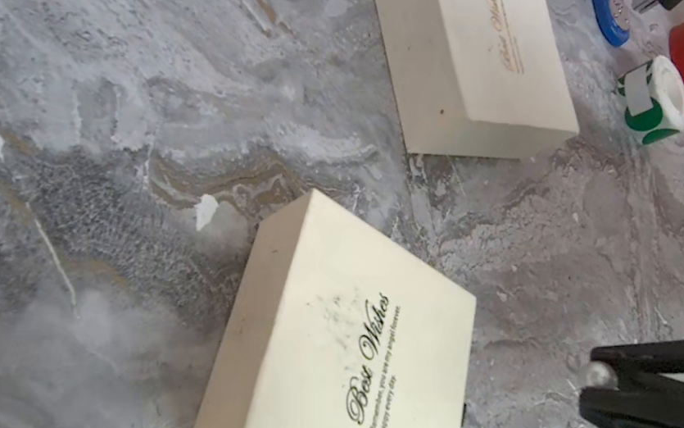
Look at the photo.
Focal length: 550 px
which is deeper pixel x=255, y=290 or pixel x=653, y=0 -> pixel x=653, y=0
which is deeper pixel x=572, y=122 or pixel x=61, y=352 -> pixel x=572, y=122
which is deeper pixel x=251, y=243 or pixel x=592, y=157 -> pixel x=592, y=157
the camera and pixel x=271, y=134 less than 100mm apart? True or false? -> false
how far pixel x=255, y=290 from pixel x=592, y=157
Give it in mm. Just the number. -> 271
